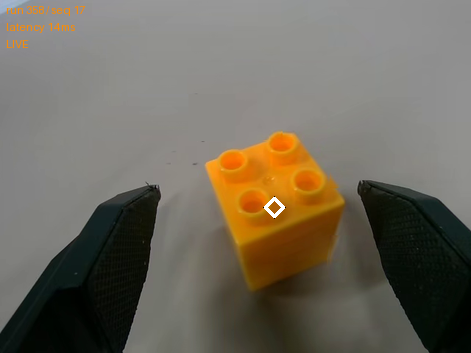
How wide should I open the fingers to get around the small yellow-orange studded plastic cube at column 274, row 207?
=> 3.3 cm
